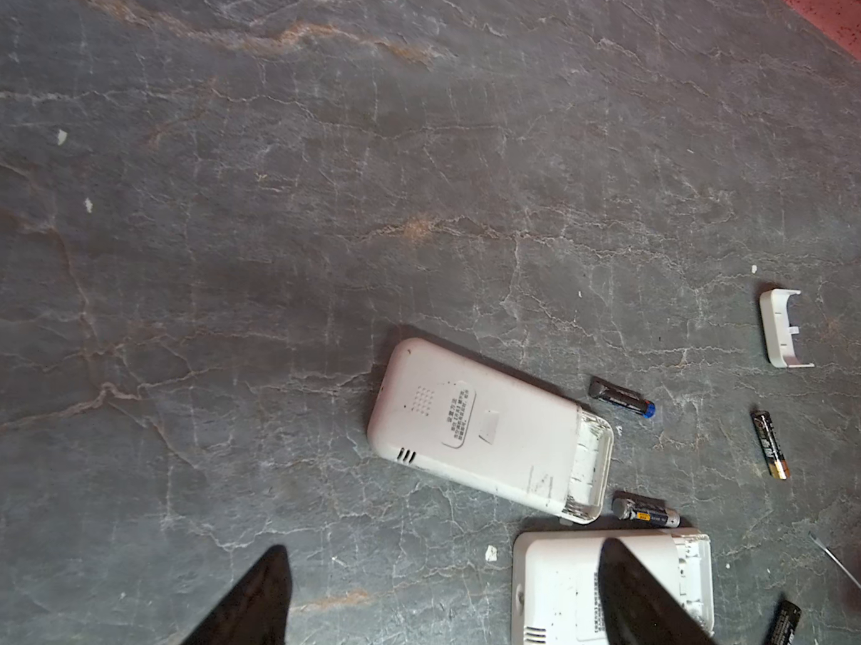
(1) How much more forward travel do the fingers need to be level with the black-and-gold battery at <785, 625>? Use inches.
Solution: Roughly 3.7 inches
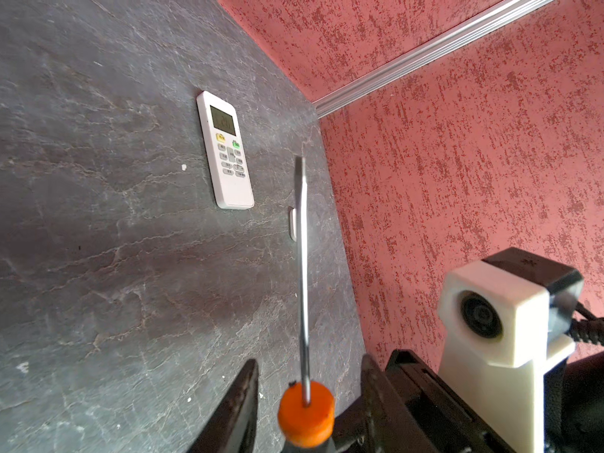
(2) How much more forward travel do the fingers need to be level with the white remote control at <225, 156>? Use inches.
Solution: Roughly 9.5 inches
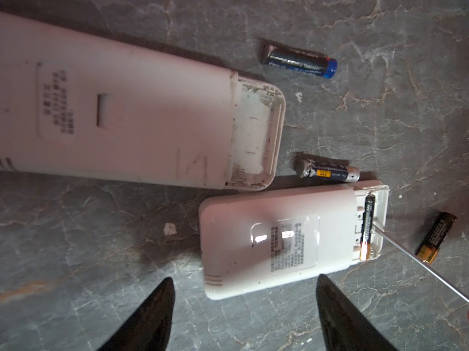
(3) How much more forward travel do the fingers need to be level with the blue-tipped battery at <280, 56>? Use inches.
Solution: Roughly 2.2 inches
